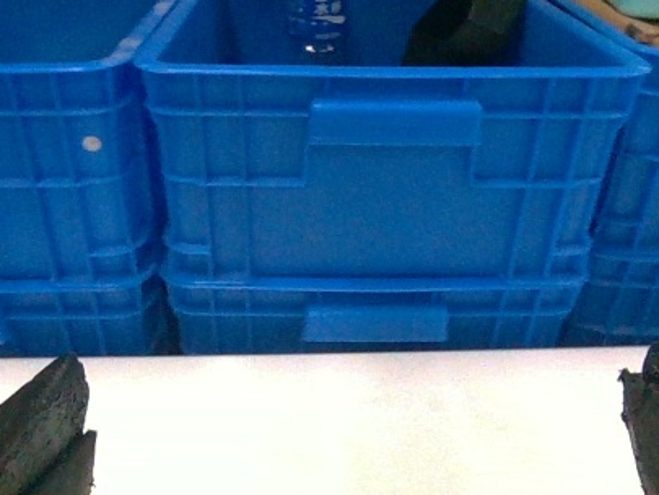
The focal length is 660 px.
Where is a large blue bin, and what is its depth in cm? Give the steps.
Pixel: (368, 166)
Endpoints: (154, 119), (627, 114)
Apparent size = sqrt((627 - 154)^2 + (119 - 114)^2) = 473 px
True size ≈ 29.8 cm
Distance from the camera = focal length * true size / apparent size = 660 * 29.8 / 473 = 41.6 cm
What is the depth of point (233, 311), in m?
0.484
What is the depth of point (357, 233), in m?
0.453
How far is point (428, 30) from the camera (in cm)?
70.8
